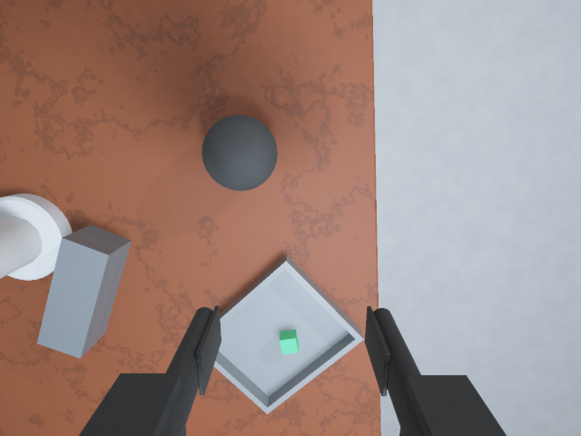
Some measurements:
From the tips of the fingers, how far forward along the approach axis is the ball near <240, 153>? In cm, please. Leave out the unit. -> 14.4
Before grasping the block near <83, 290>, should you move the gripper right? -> no
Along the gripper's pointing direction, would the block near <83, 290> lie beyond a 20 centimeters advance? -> no
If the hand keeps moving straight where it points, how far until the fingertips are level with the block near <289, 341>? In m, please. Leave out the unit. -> 0.181
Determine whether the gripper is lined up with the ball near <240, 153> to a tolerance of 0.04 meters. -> no
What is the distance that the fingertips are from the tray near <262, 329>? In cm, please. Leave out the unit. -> 24.5
